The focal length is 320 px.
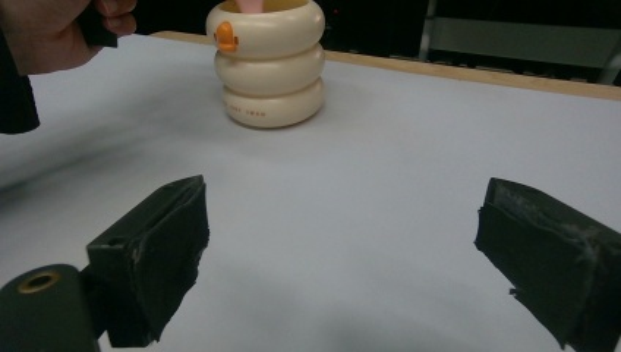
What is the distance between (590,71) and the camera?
52.75 inches

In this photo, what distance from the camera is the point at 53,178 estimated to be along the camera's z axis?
0.832ft

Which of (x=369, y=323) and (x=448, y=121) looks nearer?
(x=369, y=323)

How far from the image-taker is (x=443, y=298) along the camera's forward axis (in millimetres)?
164

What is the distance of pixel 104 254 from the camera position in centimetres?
5.7

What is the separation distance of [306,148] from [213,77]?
8.17 inches

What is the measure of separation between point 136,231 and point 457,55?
70.14 inches

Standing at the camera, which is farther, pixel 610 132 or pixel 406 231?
pixel 610 132

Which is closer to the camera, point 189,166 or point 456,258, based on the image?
point 456,258

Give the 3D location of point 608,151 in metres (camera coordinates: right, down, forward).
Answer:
(0.240, -0.019, 0.254)

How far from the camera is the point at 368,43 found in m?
1.746

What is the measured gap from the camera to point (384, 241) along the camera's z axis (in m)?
0.194

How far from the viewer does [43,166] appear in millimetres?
267

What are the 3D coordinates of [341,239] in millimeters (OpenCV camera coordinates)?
(20, 39, 196)

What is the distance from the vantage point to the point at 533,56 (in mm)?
1407

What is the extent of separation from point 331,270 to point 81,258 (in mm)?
151
